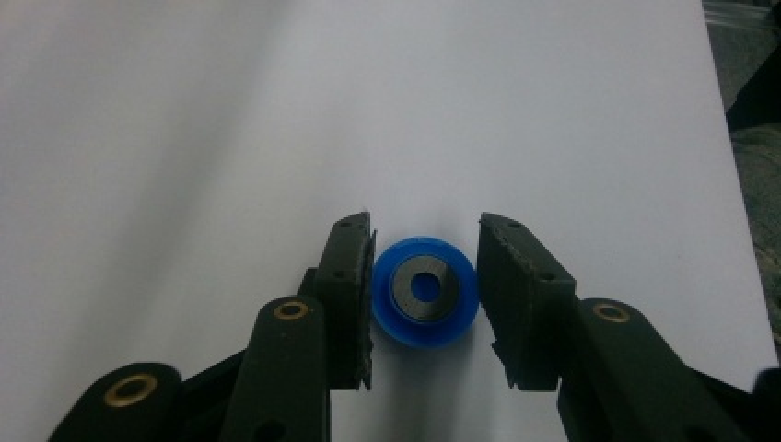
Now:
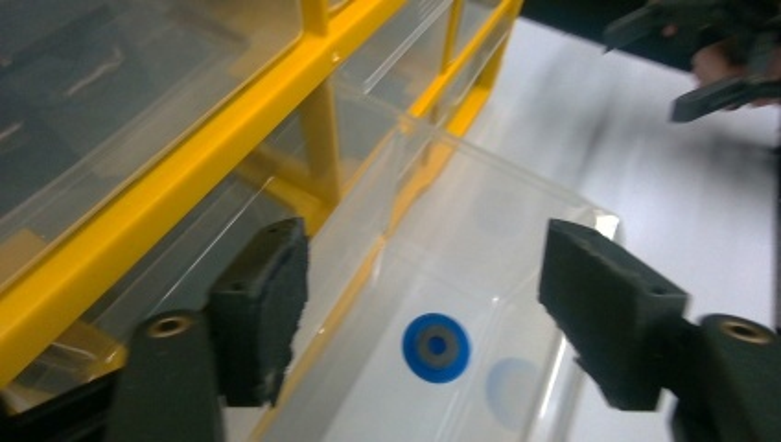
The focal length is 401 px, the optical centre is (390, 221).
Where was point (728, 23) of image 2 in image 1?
out of view
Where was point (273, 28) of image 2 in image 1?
out of view
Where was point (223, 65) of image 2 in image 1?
out of view
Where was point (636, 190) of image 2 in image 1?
out of view
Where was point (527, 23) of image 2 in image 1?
out of view
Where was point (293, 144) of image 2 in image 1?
out of view
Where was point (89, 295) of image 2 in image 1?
moved
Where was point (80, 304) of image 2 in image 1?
moved
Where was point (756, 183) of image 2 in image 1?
out of view
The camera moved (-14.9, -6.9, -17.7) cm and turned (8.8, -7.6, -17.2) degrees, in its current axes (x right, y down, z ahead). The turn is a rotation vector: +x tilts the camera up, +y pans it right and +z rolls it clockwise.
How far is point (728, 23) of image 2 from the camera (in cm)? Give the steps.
Match in image 1: out of view, so can't triangulate
Depth ~ 30.8 cm
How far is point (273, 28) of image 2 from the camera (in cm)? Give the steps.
Match in image 1: out of view, so can't triangulate
Depth ~ 11.0 cm
